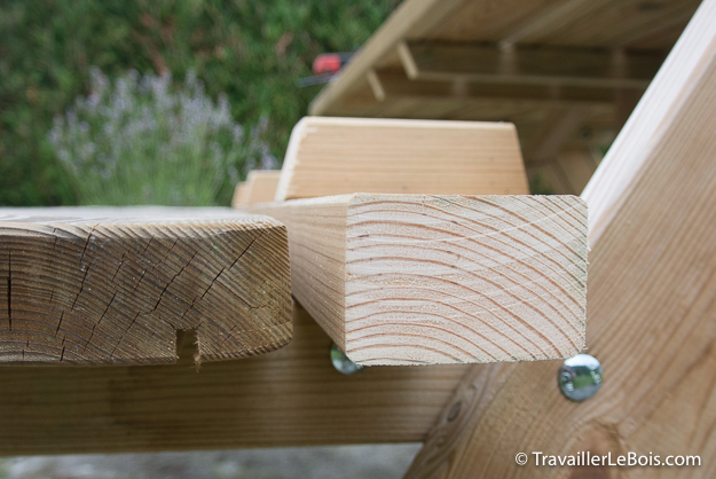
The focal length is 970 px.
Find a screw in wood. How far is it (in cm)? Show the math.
Location: (580, 377)
Endpoints: (567, 398), (593, 356)
Apparent span = sqrt((593 - 567)^2 + (398 - 356)^2) = 49 px
Actual span ≈ 2.2 cm
Distance from the camera = focal length * actual span / apparent span = 970 * 2.2 / 49 = 43.6 cm
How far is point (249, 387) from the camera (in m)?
0.49
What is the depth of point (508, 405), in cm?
44.5
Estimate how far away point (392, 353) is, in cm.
37.1
